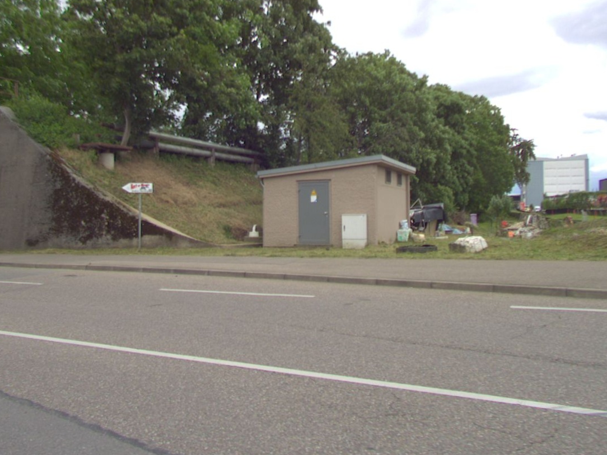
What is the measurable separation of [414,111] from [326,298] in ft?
134

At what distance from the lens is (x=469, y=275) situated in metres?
10.7

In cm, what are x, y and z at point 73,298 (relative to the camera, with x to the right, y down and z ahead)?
(-424, 128, 1004)

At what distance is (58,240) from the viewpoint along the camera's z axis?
18976 millimetres

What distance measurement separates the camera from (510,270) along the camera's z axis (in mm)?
11015

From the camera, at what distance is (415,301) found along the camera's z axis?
28.7ft

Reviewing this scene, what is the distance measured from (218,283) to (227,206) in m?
13.9

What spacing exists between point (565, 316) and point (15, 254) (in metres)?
18.2

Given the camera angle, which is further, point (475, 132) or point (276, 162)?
point (475, 132)

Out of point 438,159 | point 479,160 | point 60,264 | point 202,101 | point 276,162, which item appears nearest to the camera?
point 60,264

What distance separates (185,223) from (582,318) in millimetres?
16500

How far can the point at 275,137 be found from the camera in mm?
35510

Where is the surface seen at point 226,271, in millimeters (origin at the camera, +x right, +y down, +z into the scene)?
(-1793, 993, 12833)

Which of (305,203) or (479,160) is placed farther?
(479,160)

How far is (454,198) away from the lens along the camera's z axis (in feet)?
218

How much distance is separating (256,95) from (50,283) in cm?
2702

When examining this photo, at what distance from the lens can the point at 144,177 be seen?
2352 cm

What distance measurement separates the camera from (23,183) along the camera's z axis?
19600 mm

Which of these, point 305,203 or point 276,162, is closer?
point 305,203

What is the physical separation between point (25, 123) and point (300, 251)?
11.6 metres

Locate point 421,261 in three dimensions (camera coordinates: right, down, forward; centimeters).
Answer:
(277, 75, 1356)

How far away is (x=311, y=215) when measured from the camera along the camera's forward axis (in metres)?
20.1

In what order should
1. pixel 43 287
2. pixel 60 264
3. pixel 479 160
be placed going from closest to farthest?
pixel 43 287 < pixel 60 264 < pixel 479 160
